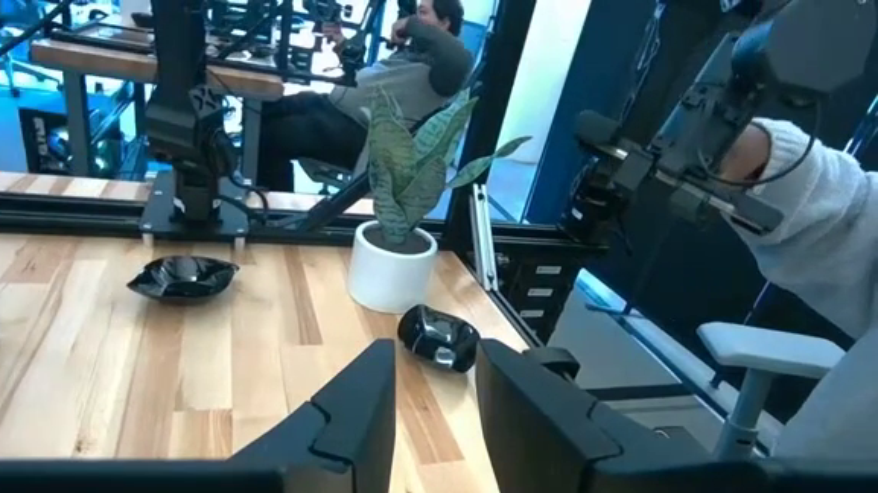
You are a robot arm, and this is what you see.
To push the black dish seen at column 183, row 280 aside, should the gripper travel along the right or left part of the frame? left
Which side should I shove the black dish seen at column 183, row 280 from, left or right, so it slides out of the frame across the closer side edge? right
